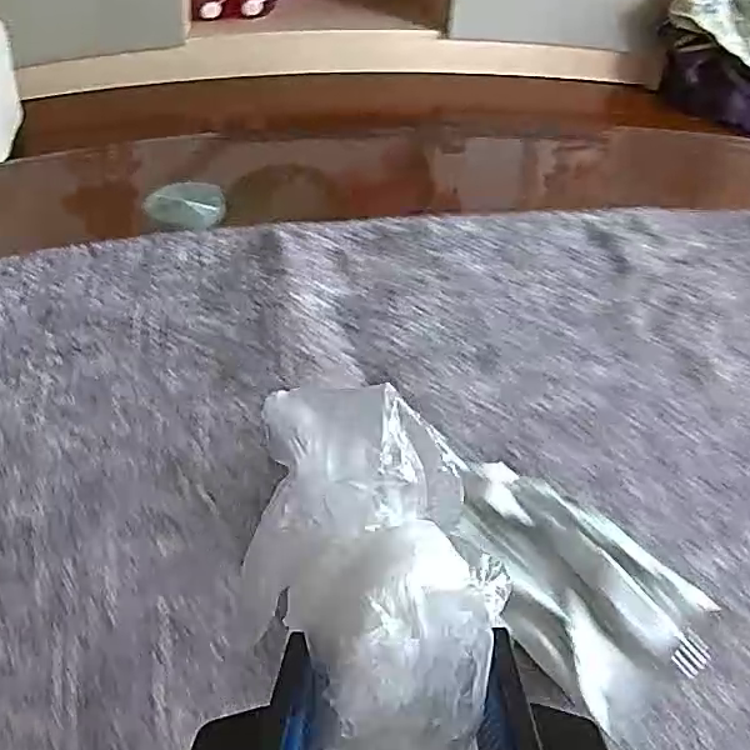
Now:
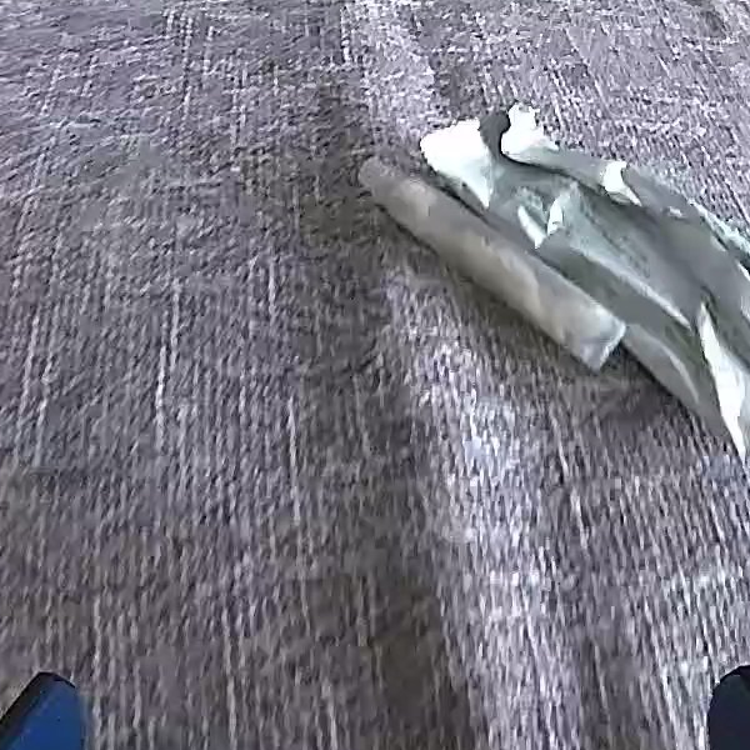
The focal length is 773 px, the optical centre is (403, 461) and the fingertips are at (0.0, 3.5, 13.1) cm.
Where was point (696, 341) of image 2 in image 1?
[567, 627]
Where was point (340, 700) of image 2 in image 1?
out of view
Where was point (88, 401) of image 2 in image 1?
[105, 700]
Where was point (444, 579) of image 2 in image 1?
out of view
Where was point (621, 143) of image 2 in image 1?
[523, 429]
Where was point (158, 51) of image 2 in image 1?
[130, 360]
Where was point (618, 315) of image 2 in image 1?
[501, 614]
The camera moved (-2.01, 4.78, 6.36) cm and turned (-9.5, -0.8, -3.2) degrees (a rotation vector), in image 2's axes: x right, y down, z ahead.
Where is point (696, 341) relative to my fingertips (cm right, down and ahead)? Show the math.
Match in image 1: (567, 627)
Lens distortion: too large to triangulate
Depth by eye ~ 18.8 cm
Right of the camera ~ 7.6 cm
Down from the camera ~ -3.1 cm
From the fingertips = (right, down, depth) - fingertips = (7.6, -3.1, 18.8) - (0.0, 3.5, 13.1) = (7.6, -6.6, 5.7) cm
Would the fingertips close on that exact spot? no
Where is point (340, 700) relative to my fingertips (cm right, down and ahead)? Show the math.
Match in image 1: out of view, so can't triangulate
Depth by eye ~ 14.7 cm
Right of the camera ~ -1.2 cm
Down from the camera ~ 4.7 cm
From the fingertips = (right, down, depth) - fingertips = (-1.2, 4.7, 14.7) - (0.0, 3.5, 13.1) = (-1.2, 1.2, 1.6) cm
Would the fingertips close on that exact spot? maybe
